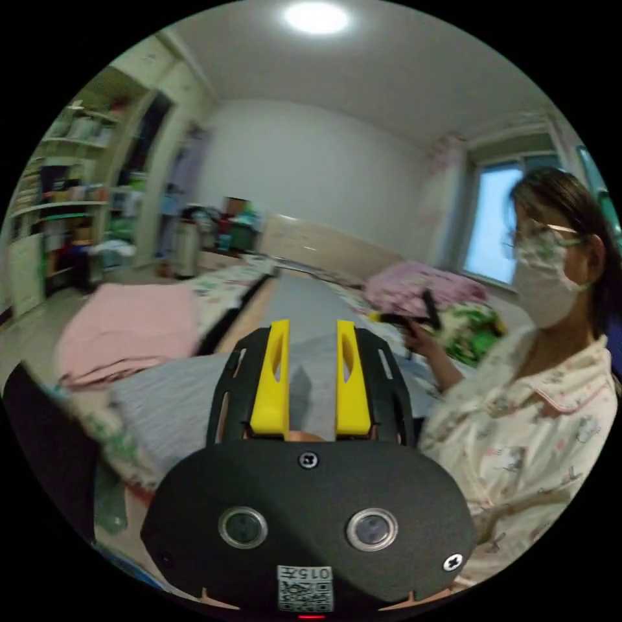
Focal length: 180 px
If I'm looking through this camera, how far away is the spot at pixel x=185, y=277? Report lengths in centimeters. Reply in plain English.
The depth of the spot at pixel x=185, y=277 is 223.8 cm.
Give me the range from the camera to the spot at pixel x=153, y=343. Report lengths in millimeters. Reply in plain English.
The spot at pixel x=153, y=343 has a depth from the camera of 266 mm.
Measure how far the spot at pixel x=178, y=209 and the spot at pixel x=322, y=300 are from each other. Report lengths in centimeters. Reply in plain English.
A straight line from the spot at pixel x=178, y=209 to the spot at pixel x=322, y=300 would be 310.6 cm long.
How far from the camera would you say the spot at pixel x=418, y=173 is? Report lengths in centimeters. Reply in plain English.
Looking through the camera, the spot at pixel x=418, y=173 is about 225.4 cm away.
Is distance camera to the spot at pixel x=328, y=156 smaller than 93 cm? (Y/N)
N
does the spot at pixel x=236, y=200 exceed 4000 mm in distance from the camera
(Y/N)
N
